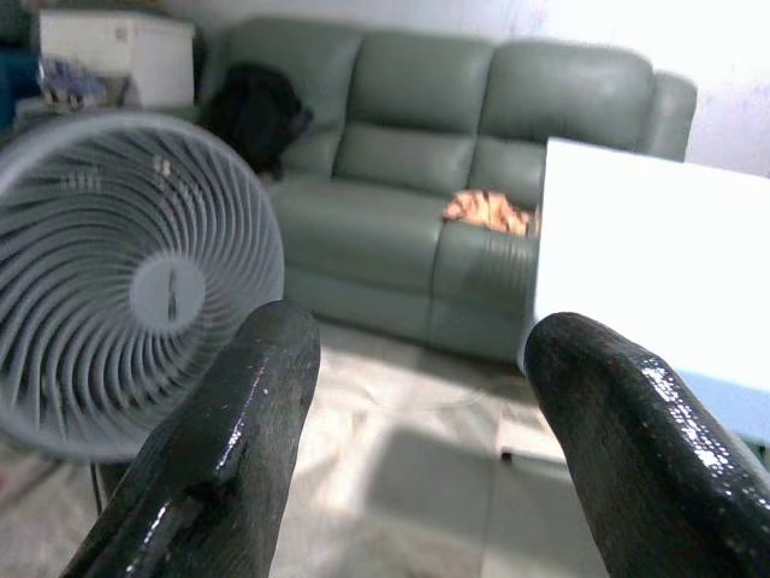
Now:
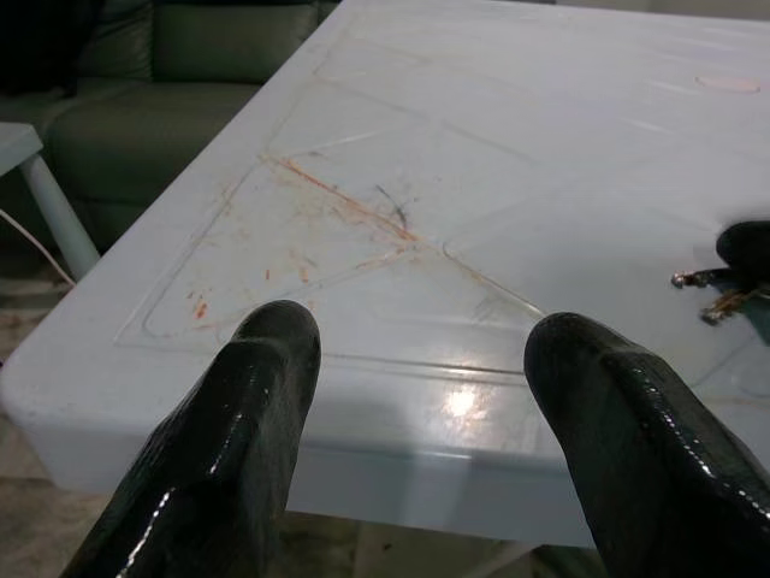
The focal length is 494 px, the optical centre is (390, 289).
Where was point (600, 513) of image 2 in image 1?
on the gripper
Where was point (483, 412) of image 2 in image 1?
out of view
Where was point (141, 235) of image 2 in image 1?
[551, 275]
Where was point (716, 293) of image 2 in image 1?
out of view
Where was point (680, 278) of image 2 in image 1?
out of view
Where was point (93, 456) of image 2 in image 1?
hidden
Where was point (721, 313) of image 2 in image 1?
out of view
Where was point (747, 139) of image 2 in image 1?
out of view
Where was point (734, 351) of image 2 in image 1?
out of view
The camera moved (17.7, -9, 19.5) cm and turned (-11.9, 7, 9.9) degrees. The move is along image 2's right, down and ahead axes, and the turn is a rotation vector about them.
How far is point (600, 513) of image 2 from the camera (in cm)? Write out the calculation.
In image 1: it moves with the camera, so can't triangulate
Depth by eye ≈ 7.7 cm
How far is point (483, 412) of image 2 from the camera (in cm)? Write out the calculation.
In image 1: out of view, so can't triangulate
Depth by eye ≈ 14.3 cm
